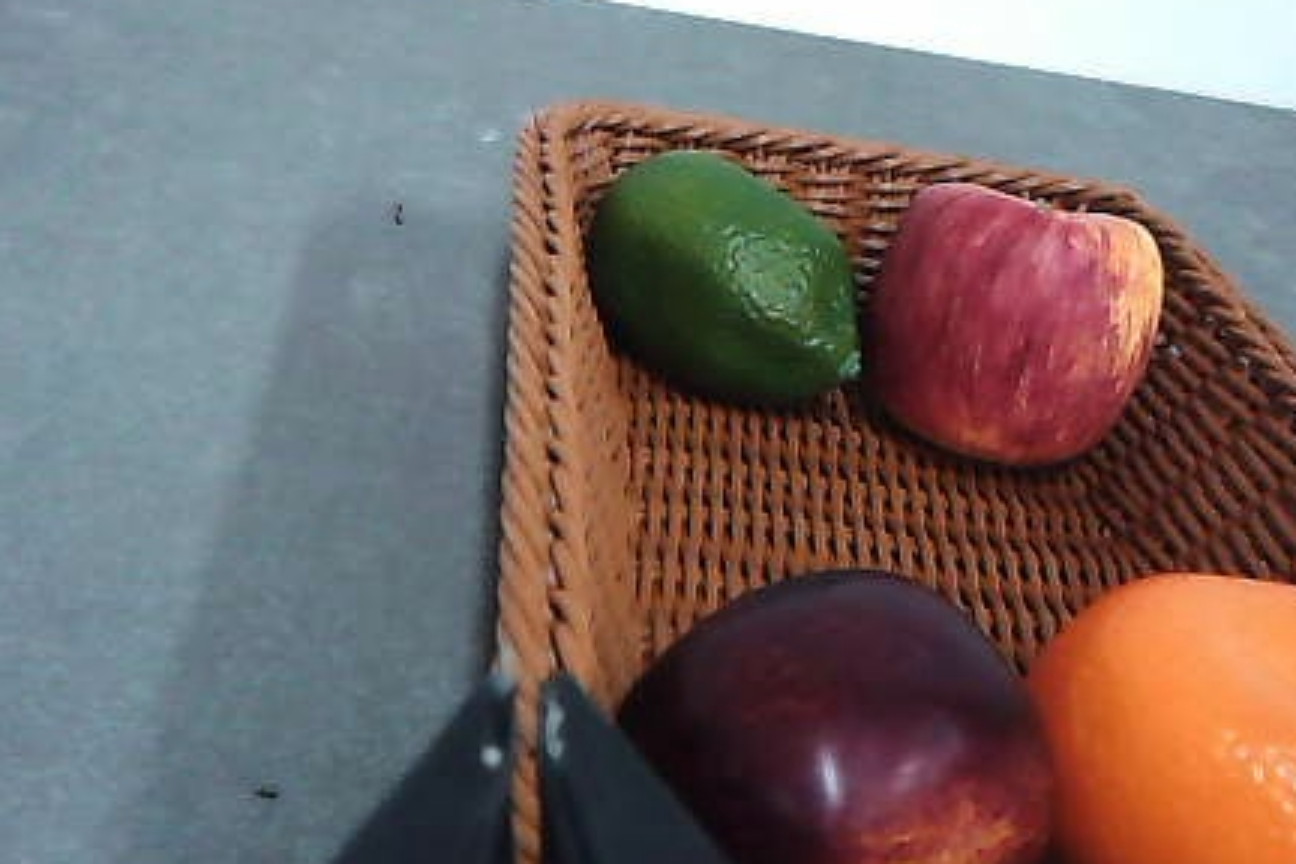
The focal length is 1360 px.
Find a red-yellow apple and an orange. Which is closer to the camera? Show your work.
Red-yellow apple: at (1012, 304), depth ≈ 33.3 cm
Orange: at (1252, 736), depth ≈ 21.2 cm
Depths: 21.2 < 33.3
Closer to the camera: orange
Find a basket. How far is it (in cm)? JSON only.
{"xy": [658, 499], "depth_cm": 33.4}
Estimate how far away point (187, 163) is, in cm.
46.9
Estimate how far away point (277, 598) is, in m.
0.298
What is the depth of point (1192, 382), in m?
0.358
